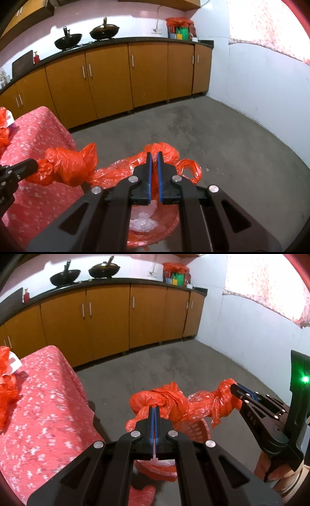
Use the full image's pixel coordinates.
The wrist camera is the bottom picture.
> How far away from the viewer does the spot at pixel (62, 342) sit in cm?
around 71 centimetres
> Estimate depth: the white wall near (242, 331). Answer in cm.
around 114 centimetres
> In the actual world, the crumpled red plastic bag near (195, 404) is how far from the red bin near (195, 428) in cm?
around 28 centimetres
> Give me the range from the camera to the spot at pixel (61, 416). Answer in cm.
around 13 centimetres
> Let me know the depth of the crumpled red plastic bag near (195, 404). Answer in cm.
around 20 centimetres
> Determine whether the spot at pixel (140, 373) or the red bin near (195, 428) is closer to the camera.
the red bin near (195, 428)
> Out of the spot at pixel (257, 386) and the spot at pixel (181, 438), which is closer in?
the spot at pixel (181, 438)
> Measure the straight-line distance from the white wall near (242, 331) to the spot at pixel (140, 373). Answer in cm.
around 138 centimetres
